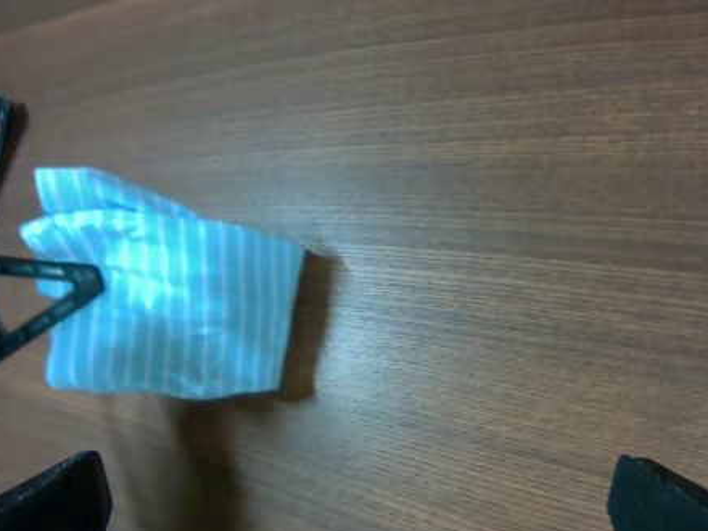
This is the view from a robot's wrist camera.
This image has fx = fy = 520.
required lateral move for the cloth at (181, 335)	left
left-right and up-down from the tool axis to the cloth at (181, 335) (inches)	4.2 to the left and 2.9 down
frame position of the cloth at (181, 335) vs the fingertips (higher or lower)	higher
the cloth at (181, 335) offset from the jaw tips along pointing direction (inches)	7.1
